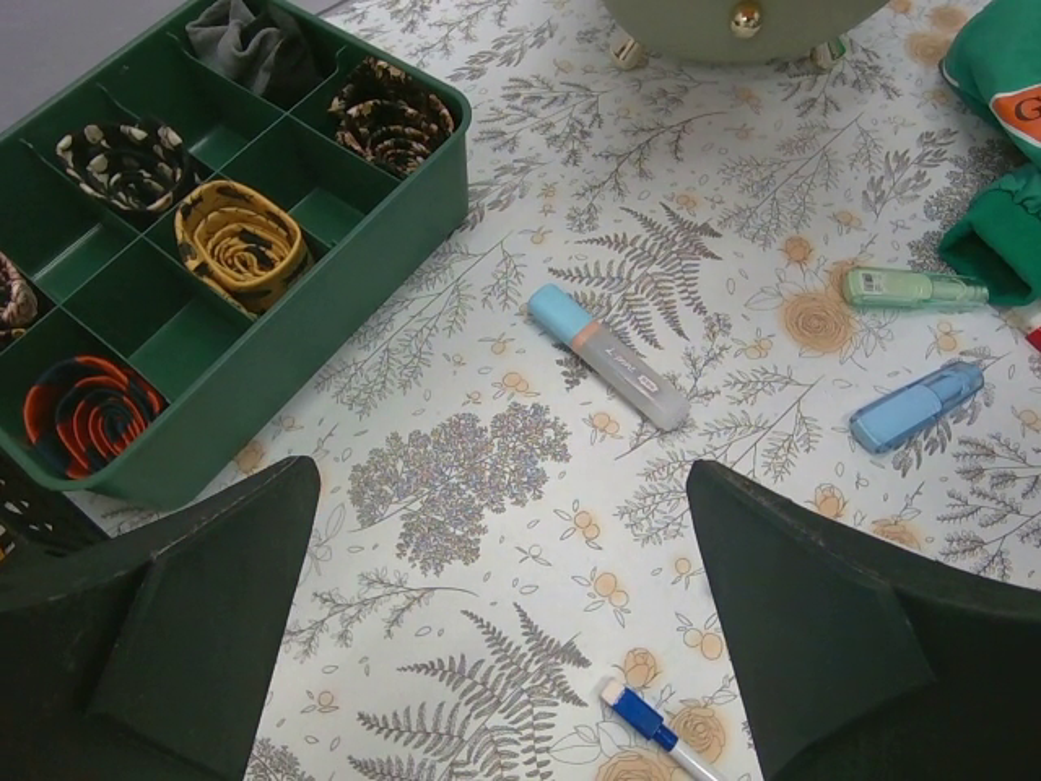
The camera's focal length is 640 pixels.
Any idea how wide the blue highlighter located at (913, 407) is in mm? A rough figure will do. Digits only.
24
